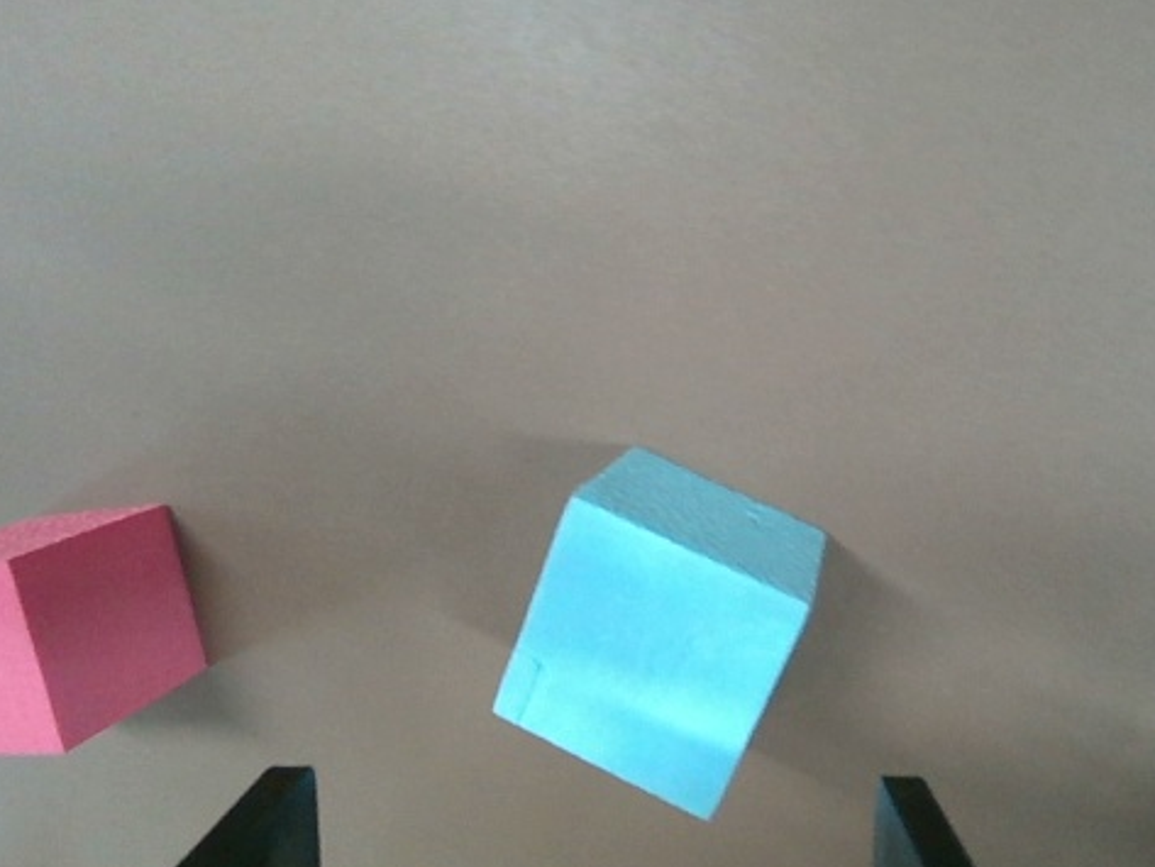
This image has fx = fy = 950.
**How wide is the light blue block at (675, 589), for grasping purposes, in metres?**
Best guess: 0.058 metres.

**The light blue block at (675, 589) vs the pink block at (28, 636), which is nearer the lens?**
The light blue block is closest.

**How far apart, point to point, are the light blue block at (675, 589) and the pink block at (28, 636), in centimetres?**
About 18.8 centimetres apart.

